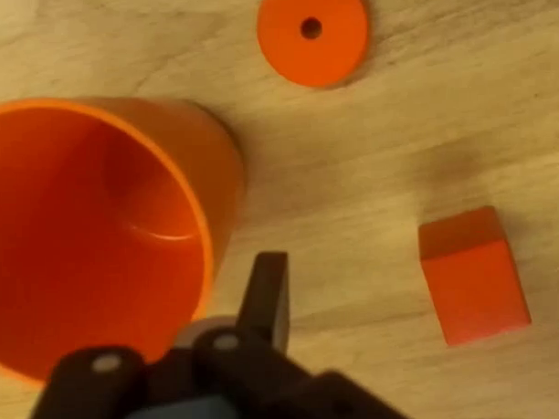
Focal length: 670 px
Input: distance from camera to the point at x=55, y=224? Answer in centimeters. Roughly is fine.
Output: 23
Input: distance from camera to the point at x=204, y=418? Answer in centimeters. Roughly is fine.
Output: 12
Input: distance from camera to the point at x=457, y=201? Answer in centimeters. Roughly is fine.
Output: 23
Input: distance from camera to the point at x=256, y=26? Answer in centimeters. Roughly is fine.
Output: 23
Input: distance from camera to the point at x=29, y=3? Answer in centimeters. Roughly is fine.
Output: 24
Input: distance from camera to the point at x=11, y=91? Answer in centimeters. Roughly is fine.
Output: 25
